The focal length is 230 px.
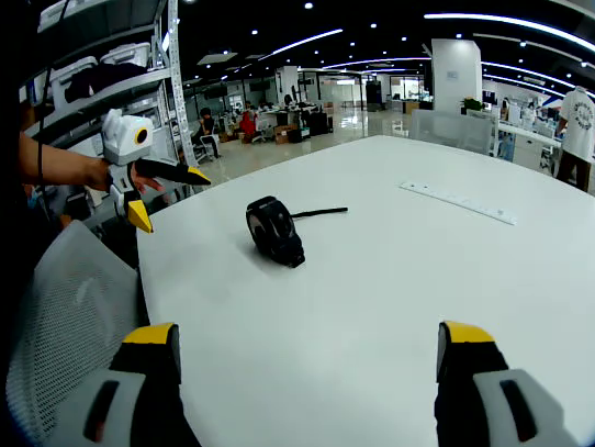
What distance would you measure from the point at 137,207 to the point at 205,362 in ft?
0.755

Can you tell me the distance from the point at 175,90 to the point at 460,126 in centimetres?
135.8

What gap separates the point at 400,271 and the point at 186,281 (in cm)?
31.8

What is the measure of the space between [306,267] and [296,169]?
0.457 m

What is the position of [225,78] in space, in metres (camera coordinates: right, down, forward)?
(-1.994, -3.867, 5.149)

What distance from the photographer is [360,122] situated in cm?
500.9

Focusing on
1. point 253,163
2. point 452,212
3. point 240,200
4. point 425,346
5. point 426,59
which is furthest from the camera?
point 426,59

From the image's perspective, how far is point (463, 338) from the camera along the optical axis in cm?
7.5

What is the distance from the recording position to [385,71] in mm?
5001

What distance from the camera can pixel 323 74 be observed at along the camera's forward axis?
522.3 cm

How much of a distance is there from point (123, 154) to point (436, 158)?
89.1cm

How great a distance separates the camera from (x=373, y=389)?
6.47 inches

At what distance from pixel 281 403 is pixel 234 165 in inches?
152.23

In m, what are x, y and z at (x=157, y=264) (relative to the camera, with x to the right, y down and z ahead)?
(-0.262, 0.077, 0.372)

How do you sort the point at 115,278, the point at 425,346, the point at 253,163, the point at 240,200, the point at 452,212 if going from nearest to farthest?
the point at 425,346 → the point at 115,278 → the point at 452,212 → the point at 240,200 → the point at 253,163

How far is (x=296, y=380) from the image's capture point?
0.186 m

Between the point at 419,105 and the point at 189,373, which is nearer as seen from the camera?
the point at 189,373

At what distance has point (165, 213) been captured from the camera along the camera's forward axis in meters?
0.570

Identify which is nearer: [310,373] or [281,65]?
[310,373]

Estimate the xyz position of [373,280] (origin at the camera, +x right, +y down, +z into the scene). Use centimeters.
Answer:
(10.0, 7.6, 28.8)

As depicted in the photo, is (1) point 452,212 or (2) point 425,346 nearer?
(2) point 425,346

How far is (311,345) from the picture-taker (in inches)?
8.65

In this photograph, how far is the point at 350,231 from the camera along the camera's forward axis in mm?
393
